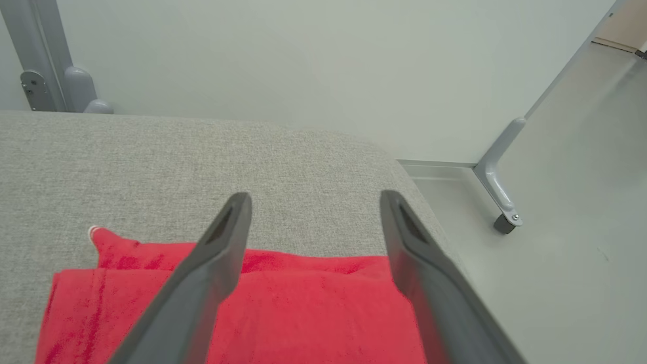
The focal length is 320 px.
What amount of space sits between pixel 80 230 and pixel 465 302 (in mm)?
213

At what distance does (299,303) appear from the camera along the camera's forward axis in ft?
0.529

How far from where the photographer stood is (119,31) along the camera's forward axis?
0.476 metres

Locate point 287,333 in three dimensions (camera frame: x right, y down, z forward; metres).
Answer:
(-0.017, 0.070, 0.149)

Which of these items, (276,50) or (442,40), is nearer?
(276,50)

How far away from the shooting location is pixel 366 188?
307mm

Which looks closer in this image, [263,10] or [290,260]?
[290,260]

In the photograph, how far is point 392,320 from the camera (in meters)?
0.175

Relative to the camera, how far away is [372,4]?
0.555 metres

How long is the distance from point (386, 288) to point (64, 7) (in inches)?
22.52

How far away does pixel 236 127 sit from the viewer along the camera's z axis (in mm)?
309

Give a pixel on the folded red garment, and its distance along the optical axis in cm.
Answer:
[290,334], 14.9 cm

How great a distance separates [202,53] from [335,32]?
9.30 inches

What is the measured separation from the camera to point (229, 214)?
9.7 centimetres

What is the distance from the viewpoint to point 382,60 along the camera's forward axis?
0.644 m

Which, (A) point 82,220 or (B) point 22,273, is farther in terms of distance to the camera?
(A) point 82,220

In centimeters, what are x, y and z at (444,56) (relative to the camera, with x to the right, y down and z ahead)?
(24.9, -26.0, 67.7)

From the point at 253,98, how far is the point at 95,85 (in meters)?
0.275
